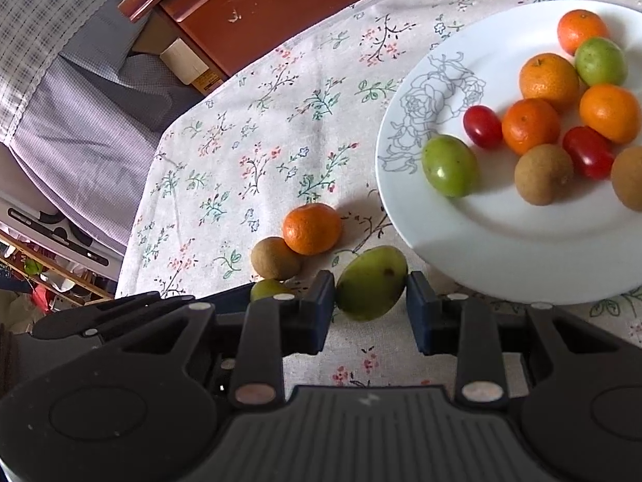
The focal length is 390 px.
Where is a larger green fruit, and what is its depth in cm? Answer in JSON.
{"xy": [372, 283], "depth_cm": 13.8}
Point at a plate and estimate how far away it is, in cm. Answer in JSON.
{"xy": [529, 271], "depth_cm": 15.2}
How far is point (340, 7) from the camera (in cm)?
35.6
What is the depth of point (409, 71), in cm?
27.9
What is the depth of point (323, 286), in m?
0.125
